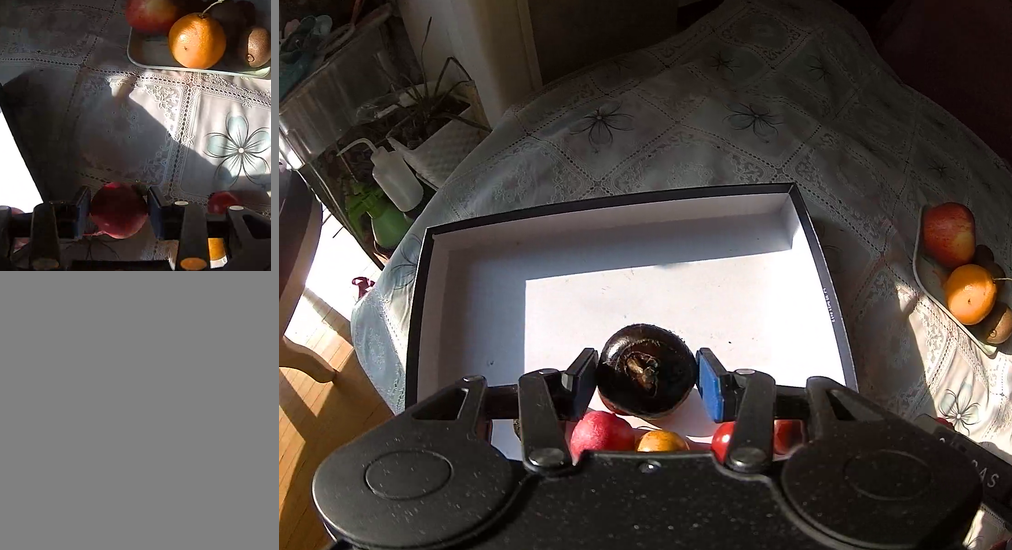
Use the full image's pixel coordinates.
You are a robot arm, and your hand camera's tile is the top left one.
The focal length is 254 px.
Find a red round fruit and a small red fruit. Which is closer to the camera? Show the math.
Red round fruit: pixel (118, 209), depth: about 12.4 cm
Small red fruit: pixel (222, 201), depth: about 20.7 cm
Compare the depths: 12.4 < 20.7
Answer: red round fruit
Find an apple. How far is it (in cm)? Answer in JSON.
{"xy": [152, 6], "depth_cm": 26.3}
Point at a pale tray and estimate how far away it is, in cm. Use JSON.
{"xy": [148, 54], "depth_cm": 30.5}
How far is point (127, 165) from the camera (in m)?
0.254
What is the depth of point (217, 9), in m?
0.279
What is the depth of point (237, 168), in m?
0.236
